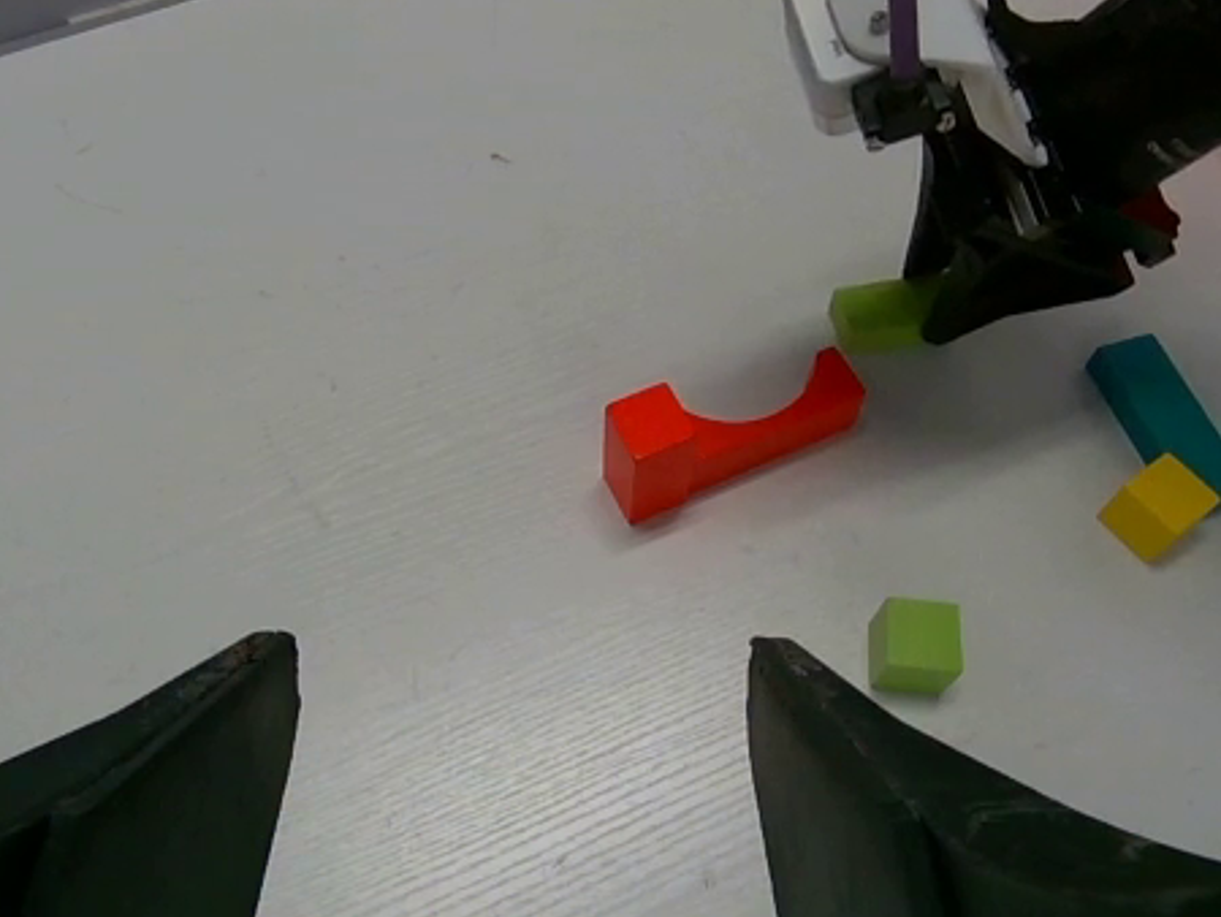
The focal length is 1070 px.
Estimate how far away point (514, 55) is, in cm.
52.0
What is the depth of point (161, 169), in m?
0.495
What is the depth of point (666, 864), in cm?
35.3
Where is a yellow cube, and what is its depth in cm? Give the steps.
Pixel: (1162, 503)
Edge pixels: (1123, 543), (1193, 474)
Span in the image = sqrt((1193 - 1123)**2 + (543 - 474)**2) = 98 px
Actual span ~ 3.4 cm
Depth = focal length * actual span / span in the image = 1070 * 3.4 / 98 = 37.1 cm
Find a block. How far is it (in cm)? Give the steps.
Pixel: (915, 636)
Edge pixels: (915, 600), (915, 693)
Span in the image = 693 - 600 = 93 px
Actual span ~ 3.2 cm
Depth = focal length * actual span / span in the image = 1070 * 3.2 / 93 = 36.8 cm
